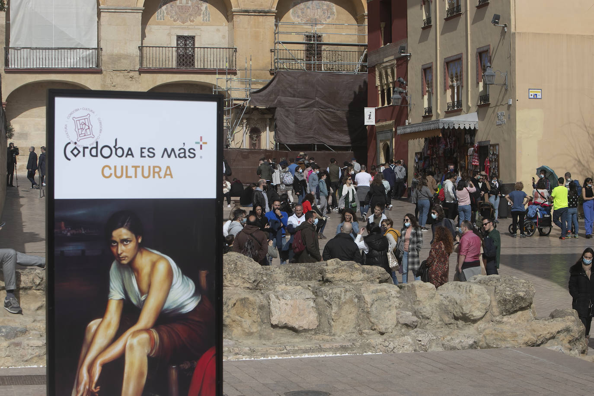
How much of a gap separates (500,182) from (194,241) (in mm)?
21086

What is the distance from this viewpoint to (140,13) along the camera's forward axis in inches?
1555

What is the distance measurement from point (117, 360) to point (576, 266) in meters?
7.39

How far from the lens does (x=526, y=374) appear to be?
688 cm

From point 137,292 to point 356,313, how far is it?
13.9 feet

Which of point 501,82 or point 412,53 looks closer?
point 501,82

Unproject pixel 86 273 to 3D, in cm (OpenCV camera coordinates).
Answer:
(-125, 45, 461)

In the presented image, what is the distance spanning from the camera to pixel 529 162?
2458cm

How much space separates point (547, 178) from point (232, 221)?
12.1 metres

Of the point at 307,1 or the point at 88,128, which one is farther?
the point at 307,1

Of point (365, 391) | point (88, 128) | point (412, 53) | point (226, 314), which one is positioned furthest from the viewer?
point (412, 53)

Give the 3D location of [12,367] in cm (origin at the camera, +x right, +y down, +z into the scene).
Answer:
(-267, 159, 732)

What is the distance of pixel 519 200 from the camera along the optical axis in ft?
64.5

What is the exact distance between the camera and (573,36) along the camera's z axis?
24.9 metres

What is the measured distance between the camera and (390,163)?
30969mm

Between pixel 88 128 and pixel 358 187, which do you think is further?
pixel 358 187

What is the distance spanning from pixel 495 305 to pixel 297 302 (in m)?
2.33

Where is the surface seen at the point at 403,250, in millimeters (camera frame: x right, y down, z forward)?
(1812, 901, 13250)

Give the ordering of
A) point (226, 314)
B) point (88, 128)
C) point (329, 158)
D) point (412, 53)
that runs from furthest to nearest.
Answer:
point (329, 158)
point (412, 53)
point (226, 314)
point (88, 128)

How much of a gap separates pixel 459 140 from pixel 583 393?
22.2 m

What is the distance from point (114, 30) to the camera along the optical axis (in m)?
39.3

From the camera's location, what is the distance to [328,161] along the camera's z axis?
123 ft

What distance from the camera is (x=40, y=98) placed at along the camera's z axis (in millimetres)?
39656
